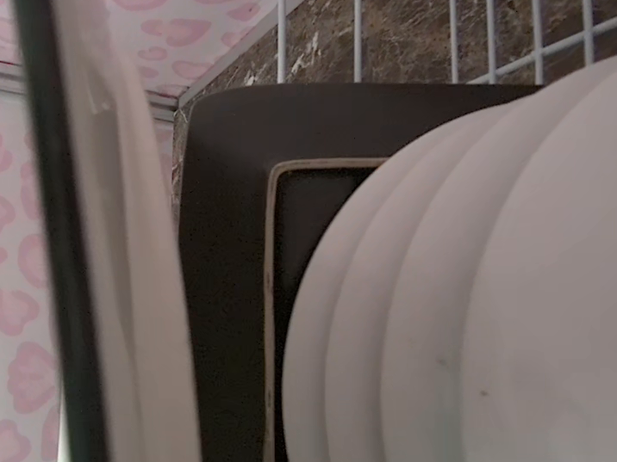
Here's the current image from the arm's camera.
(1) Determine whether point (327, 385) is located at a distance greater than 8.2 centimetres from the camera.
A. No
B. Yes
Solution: B
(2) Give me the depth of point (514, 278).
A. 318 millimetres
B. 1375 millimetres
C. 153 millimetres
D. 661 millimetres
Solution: C
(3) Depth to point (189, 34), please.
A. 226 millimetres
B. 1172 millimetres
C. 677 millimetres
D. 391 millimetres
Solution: C
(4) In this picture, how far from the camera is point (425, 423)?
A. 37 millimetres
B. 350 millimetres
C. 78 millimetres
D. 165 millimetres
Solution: D
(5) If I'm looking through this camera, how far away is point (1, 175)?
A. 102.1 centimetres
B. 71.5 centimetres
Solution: B
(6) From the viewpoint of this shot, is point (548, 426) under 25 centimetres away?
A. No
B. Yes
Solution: B
